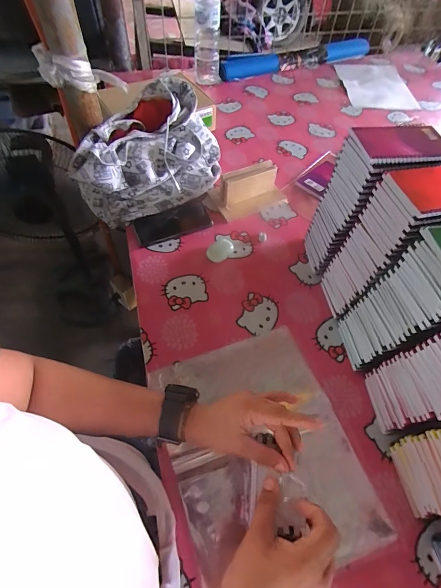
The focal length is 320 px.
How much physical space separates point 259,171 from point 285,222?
12.5 centimetres

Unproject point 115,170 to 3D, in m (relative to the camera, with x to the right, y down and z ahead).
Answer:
(-0.209, -0.247, 0.639)

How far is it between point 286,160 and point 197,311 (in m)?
0.511

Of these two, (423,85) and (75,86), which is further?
(423,85)

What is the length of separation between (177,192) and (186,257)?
0.162 m

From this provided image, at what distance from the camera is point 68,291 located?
1508mm

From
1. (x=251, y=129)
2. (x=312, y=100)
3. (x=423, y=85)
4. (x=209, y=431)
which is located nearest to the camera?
(x=209, y=431)

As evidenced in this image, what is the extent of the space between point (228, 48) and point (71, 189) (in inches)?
35.39

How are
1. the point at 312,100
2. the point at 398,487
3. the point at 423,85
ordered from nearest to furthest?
1. the point at 398,487
2. the point at 312,100
3. the point at 423,85

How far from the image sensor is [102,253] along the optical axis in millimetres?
1646

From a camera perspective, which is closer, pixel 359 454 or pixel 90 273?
pixel 359 454

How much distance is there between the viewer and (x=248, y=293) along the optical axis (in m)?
0.614

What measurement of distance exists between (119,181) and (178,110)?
197 millimetres

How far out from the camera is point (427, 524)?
0.425 meters

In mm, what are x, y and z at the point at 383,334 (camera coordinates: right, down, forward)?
(236, 59, 462)

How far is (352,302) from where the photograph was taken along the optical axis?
0.536 metres

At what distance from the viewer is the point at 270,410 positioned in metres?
0.329

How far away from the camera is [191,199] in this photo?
2.408 feet

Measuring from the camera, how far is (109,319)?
56.53 inches

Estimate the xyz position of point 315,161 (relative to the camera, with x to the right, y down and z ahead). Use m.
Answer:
(0.251, -0.349, 0.842)

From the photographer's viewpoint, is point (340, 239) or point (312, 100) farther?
point (312, 100)

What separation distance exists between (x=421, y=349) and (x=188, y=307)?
0.371 m

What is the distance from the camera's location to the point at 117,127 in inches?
25.64
